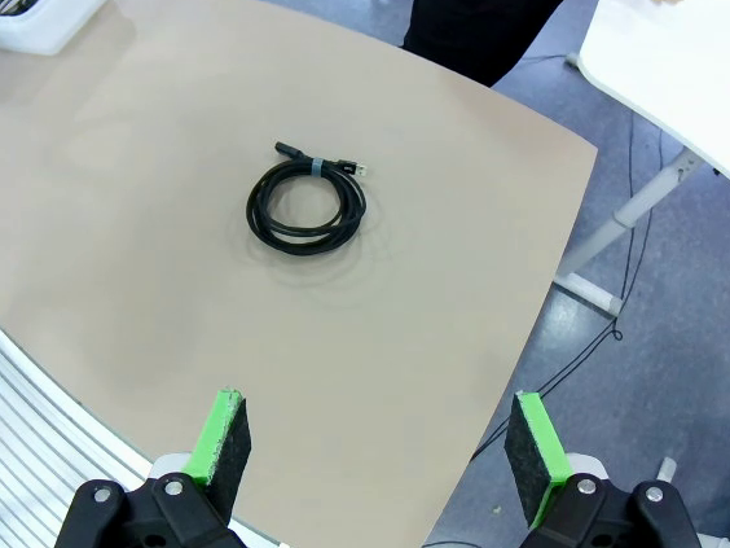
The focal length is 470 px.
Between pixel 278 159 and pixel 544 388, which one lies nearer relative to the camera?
pixel 278 159

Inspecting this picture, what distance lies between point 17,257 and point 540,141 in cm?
70.2

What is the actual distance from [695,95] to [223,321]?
2.752 ft

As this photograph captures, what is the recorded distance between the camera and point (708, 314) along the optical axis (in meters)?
1.420

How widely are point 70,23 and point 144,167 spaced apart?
0.357 m

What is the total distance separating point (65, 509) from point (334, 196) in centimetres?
59.5

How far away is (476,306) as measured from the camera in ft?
1.622

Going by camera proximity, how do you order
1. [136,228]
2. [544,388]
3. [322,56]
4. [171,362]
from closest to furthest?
1. [171,362]
2. [136,228]
3. [322,56]
4. [544,388]

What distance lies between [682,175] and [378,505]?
0.835 m

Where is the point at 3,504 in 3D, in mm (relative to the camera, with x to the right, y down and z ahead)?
(-576, 364, 519)

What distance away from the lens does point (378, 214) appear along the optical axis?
0.524 m

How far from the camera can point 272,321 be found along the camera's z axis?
1.586 feet

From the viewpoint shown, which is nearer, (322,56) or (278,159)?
(278,159)

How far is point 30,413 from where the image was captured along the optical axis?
571 mm

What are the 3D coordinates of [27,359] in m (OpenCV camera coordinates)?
(-0.531, 0.133, 0.597)

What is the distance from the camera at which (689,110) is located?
24.73 inches

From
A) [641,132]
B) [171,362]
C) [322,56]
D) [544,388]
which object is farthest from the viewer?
[641,132]

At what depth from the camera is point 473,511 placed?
1241 millimetres

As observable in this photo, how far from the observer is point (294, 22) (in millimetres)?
618

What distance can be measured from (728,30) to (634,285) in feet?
3.094

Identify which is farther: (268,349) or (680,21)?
(680,21)

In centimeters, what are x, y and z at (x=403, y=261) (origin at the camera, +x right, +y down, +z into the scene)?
(4.1, -1.4, 50.8)

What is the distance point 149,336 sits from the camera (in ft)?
1.555
